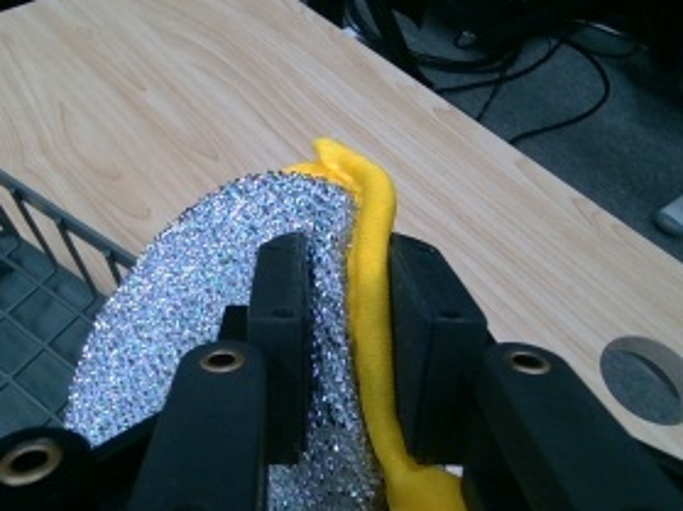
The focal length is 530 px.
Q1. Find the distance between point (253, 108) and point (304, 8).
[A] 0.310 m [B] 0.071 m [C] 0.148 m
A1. C

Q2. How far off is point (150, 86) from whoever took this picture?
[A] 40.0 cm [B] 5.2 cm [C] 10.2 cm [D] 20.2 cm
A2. A

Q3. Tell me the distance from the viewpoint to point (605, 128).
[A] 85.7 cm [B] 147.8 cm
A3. B

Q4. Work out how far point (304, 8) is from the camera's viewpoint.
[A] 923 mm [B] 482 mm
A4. B

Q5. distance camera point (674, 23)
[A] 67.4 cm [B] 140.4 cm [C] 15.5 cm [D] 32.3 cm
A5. B

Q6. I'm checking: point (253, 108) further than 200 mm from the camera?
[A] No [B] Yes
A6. B

